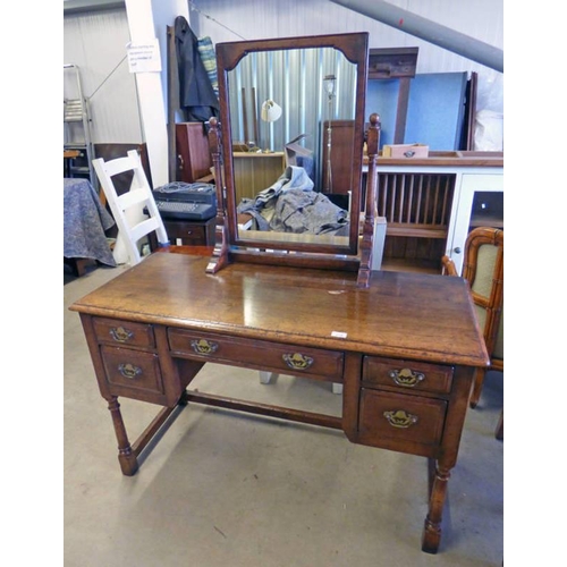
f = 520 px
> Would the mirror glass go between two walls 0.7 ft apart?
A: Yes
B: No
B: No
> Estimate how far from the lens the mirror glass is.
A: 11 ft
B: 6 ft
B: 6 ft
> Determine the length of the mirror glass. [feet] A rough figure will do.
2 ft
